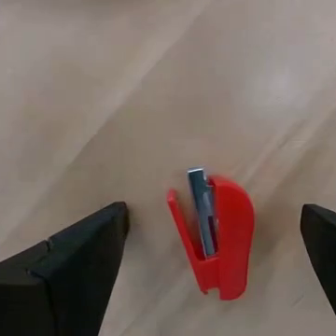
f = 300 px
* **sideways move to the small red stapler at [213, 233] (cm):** 0.2 left
